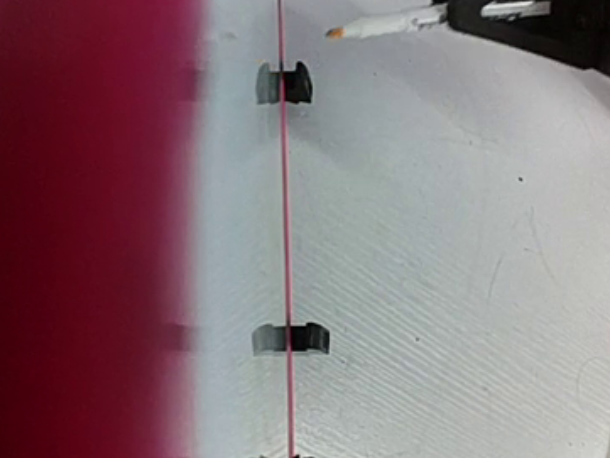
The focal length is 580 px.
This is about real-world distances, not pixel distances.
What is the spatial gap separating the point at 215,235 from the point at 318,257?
0.062m

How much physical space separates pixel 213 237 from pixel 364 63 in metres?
0.181

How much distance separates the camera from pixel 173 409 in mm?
268

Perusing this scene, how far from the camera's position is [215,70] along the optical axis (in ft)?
1.132

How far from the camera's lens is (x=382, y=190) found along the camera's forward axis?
0.368 meters

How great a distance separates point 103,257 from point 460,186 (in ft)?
0.813

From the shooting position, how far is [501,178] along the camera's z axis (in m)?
0.423

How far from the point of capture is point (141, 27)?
0.333 m

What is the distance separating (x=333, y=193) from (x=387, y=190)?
0.135 feet

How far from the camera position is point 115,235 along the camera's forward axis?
288 millimetres

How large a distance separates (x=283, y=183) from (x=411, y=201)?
0.301ft

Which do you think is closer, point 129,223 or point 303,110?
point 129,223

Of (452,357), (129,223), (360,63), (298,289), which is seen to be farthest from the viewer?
(360,63)

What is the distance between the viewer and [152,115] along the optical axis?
316 mm

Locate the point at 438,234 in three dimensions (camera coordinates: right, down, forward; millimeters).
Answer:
(89, 4, 376)

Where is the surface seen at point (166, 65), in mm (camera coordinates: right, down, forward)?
(-84, -99, 331)

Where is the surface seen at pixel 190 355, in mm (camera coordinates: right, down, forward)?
(-57, 64, 280)

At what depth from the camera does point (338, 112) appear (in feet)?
1.229

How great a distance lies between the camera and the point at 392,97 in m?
0.403

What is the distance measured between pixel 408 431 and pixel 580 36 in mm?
231

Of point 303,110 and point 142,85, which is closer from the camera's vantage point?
point 142,85

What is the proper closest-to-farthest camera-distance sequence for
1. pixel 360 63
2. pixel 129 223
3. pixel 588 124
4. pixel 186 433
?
pixel 186 433 → pixel 129 223 → pixel 360 63 → pixel 588 124
